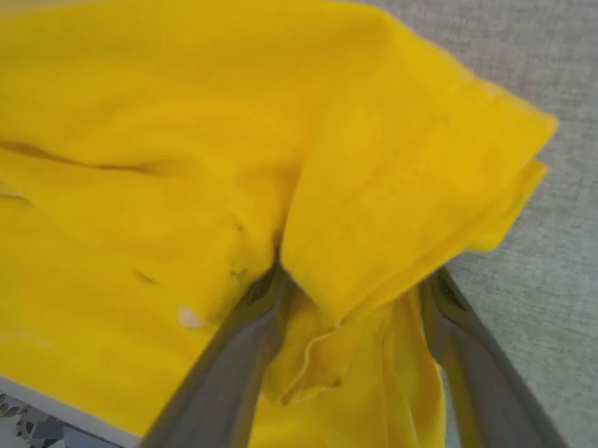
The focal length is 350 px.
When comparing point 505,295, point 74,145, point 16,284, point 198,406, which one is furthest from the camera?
point 16,284

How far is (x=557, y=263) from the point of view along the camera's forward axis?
0.078m

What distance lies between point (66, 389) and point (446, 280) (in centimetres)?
15.3

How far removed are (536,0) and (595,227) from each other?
5.4 centimetres

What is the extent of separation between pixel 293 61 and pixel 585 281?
0.293ft

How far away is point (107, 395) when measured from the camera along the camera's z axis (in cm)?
14.0

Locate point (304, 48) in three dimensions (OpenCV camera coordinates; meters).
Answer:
(0.001, -0.042, 0.082)

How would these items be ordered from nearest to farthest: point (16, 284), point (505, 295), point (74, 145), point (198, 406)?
point (198, 406), point (505, 295), point (74, 145), point (16, 284)

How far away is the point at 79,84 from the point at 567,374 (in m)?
0.158

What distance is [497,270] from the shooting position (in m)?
0.083

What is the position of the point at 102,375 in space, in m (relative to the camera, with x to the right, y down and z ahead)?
(-0.074, 0.058, 0.139)

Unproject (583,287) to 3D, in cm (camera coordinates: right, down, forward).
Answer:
(7.0, 1.6, 7.7)

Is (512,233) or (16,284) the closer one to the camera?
(512,233)

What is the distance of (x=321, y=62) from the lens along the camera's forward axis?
8.3 centimetres

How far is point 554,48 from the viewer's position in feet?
0.226

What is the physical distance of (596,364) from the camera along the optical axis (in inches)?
3.14

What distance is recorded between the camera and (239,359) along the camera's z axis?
0.236ft

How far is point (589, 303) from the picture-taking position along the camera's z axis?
0.077 metres

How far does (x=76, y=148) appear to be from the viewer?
0.112 metres

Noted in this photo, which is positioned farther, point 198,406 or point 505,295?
point 505,295

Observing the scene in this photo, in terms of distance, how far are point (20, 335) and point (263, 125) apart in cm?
13.3

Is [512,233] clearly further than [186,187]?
No
